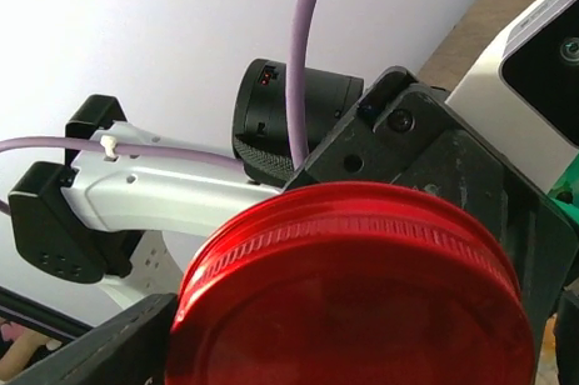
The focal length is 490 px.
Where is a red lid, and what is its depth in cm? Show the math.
Pixel: (349, 314)
Edges: (178, 314), (524, 314)
Size in pixels = 524 - 178 = 346 px
Physical size: about 5.5 cm
Depth = focal length * physical size / size in pixels = 490 * 5.5 / 346 = 7.8 cm
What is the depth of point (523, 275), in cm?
12.0
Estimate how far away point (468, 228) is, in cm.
8.2
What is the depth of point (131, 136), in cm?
32.7
